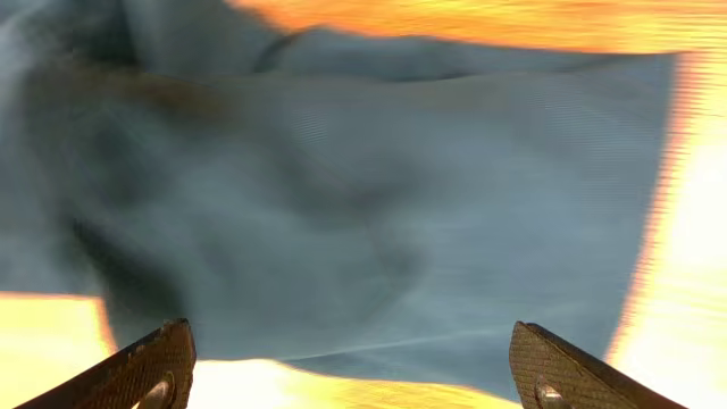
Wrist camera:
Q: What's the distance to the spot at (163, 299) from the camera position?
1. 454 millimetres
2. 217 millimetres
A: 2
Q: Depth estimate for the spot at (253, 114), please.
1. 190 millimetres
2. 102 millimetres
A: 1
Q: What distance separates the spot at (245, 32) from the camera?
1. 815 millimetres
2. 389 millimetres
3. 185 millimetres
A: 3
Q: Camera distance of the spot at (205, 42)?
1. 321 millimetres
2. 189 millimetres
A: 2
Q: Checking: how far is the spot at (418, 59) from my camera right now?
1. 264 millimetres
2. 172 millimetres
A: 2
Q: Can you tell how far the spot at (651, 267) is from the camera?
1. 295 millimetres
2. 101 millimetres
3. 172 millimetres
A: 3
Q: How far apart, point to point, are the spot at (163, 299) and the spot at (253, 114)?
1. 123 millimetres
2. 185 millimetres
3. 82 millimetres
A: 1
Q: How far does the camera sit from the spot at (648, 361)?
1. 365 millimetres
2. 183 millimetres
3. 91 millimetres
4. 46 millimetres
A: 2
